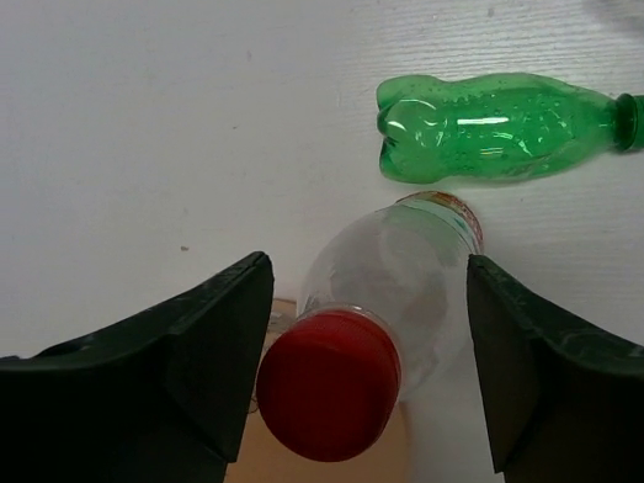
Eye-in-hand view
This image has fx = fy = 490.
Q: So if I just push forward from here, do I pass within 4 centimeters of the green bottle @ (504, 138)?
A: No.
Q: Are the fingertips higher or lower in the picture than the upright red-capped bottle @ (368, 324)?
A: In the picture, the fingertips appear higher than the upright red-capped bottle @ (368, 324).
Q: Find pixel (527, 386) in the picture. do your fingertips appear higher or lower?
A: The fingertips are higher in the picture.
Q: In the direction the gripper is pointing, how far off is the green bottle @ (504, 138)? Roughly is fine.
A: About 11 centimeters, forward only.
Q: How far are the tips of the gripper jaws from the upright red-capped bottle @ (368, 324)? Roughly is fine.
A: roughly 4 centimeters
